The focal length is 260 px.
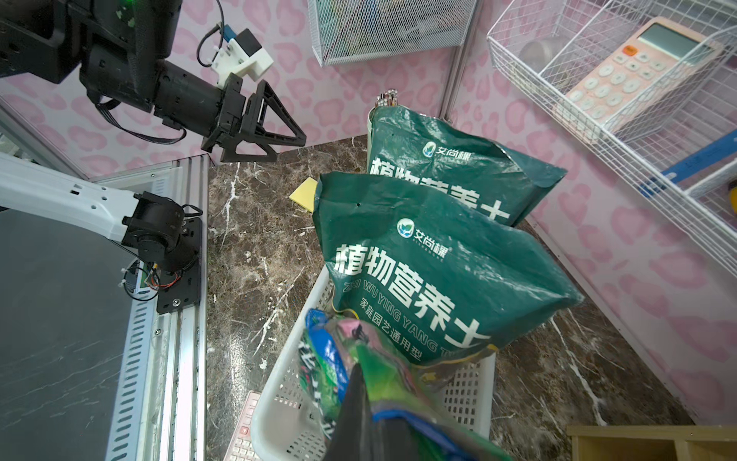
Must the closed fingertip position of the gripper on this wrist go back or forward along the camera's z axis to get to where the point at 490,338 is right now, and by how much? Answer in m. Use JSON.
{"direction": "forward", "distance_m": 0.110}

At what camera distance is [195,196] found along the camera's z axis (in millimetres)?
632

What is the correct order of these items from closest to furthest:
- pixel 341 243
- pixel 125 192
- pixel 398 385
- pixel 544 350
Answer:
pixel 398 385
pixel 341 243
pixel 125 192
pixel 544 350

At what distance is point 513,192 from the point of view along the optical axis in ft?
0.88

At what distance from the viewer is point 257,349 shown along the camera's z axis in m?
0.45

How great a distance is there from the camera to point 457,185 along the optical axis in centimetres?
30.4

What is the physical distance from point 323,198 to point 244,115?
5.68 inches

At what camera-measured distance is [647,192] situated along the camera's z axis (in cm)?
31.0

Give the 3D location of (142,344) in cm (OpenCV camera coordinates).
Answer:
(-38.7, 18.1, 44.5)

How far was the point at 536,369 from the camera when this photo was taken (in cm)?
43.3

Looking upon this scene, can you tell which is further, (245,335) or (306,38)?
(306,38)

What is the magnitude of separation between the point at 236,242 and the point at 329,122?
420mm

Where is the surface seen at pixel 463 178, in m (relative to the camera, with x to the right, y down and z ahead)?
(0.112, -0.057, 0.297)

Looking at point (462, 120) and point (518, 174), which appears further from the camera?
point (462, 120)

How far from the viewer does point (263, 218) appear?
60.1 cm

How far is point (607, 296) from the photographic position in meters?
0.51

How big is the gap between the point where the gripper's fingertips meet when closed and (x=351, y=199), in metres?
0.17

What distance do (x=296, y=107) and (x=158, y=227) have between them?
17.43 inches

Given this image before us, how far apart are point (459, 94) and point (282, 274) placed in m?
0.70

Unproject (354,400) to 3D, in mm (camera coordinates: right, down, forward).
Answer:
(-3, 45, 74)

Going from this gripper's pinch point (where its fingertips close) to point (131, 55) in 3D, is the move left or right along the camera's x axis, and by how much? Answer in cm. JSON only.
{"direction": "left", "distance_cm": 21.7}

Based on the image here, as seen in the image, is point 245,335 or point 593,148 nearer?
point 593,148

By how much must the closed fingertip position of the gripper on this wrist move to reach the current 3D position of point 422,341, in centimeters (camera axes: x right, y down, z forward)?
(5.2, 4.5, 14.6)

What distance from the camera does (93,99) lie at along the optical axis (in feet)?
0.89

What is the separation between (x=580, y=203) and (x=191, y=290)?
78.6cm

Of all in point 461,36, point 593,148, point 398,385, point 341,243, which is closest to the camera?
point 398,385

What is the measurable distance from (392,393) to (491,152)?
0.864 ft
